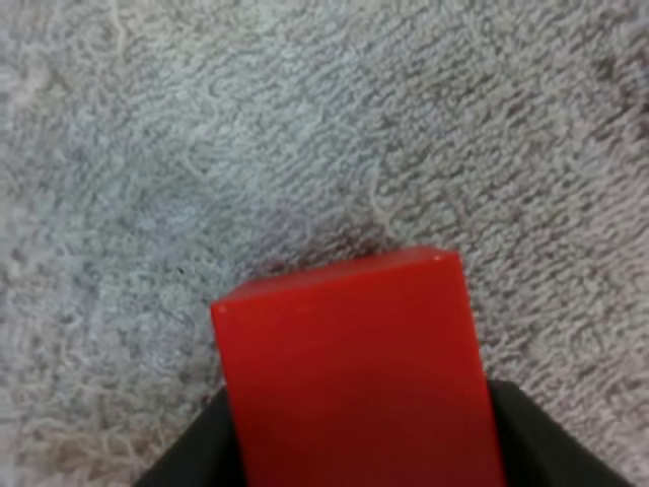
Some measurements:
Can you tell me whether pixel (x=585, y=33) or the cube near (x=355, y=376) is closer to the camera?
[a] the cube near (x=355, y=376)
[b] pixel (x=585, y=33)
[a]
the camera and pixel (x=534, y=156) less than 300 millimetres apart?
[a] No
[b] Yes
[b]
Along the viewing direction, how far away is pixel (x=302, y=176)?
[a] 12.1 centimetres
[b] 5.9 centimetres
[a]
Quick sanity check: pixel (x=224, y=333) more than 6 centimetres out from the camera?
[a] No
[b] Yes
[b]
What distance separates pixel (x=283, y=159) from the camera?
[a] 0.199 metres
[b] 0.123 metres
[b]
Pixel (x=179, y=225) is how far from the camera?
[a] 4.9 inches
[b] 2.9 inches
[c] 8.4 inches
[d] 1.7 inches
[a]
